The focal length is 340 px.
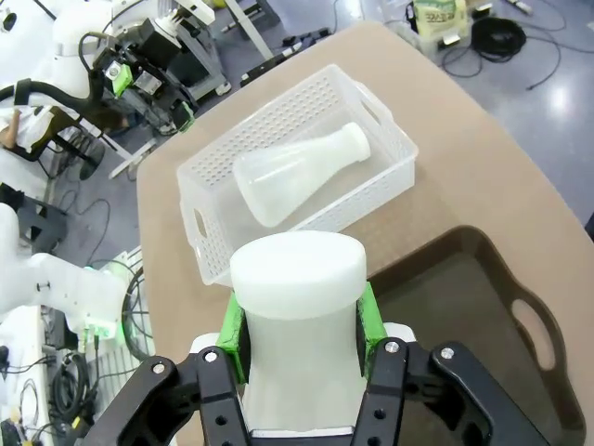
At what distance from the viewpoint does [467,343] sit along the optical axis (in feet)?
1.007

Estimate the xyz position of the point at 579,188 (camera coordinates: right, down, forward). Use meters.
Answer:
(1.154, -0.183, 1.028)

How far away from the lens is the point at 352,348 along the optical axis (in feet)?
0.426

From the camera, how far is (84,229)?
7.332ft

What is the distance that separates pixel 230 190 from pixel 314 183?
184 mm

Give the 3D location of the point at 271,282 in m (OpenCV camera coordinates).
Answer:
(-0.010, 0.018, 0.118)

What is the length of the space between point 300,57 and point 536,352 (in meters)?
0.621

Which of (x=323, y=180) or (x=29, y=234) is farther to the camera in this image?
(x=29, y=234)

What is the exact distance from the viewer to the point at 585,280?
27.3 cm

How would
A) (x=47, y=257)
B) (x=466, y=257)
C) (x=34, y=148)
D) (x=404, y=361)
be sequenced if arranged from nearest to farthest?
1. (x=404, y=361)
2. (x=466, y=257)
3. (x=47, y=257)
4. (x=34, y=148)

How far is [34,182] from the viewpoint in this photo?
2.563m

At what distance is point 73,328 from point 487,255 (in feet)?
2.743

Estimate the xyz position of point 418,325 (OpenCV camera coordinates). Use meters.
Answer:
(0.128, 0.099, 0.336)

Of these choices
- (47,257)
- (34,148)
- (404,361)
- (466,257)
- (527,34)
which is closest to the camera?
(404,361)

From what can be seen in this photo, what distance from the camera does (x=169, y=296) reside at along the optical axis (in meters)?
0.495

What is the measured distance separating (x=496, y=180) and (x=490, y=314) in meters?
0.164

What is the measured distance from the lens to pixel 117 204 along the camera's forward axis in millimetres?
2151

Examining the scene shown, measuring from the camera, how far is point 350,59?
544mm

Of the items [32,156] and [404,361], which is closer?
[404,361]

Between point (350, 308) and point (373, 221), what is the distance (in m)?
0.292

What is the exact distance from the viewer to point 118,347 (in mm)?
681

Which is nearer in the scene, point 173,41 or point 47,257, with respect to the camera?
point 173,41
